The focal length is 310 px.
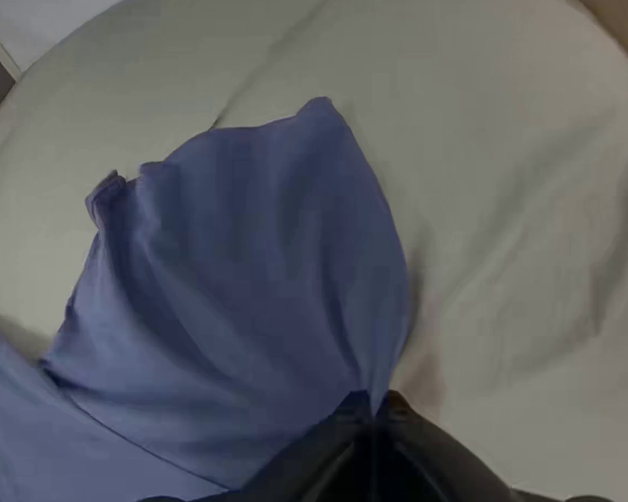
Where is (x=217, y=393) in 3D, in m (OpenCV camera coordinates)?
(-0.046, 0.063, 0.129)

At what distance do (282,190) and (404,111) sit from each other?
0.266ft

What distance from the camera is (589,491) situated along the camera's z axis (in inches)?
2.58

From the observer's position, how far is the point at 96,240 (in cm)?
16.7

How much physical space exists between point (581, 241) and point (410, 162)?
93mm

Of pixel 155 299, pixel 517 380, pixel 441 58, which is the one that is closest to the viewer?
pixel 517 380

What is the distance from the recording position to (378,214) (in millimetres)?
138

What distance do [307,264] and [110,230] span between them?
0.125m

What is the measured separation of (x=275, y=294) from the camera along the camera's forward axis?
13.8cm

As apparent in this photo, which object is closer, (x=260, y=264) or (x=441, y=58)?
(x=260, y=264)

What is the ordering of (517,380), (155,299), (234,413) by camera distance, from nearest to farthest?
(517,380) → (234,413) → (155,299)

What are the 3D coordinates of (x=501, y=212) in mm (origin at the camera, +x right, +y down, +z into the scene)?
(84, -19, 124)

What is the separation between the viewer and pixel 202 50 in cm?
23.7

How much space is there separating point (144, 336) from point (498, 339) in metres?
0.162

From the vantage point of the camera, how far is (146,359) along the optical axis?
138 millimetres

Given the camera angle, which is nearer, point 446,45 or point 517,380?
point 517,380

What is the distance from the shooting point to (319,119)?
0.162m

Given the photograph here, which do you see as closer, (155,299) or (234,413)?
(234,413)

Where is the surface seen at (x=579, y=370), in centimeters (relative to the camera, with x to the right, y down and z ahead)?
(10.7, 4.9, 8.9)

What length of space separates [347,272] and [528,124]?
0.137 metres

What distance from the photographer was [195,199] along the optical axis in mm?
160

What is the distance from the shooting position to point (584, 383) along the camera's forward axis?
0.086 metres

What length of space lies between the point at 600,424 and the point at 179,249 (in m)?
0.213
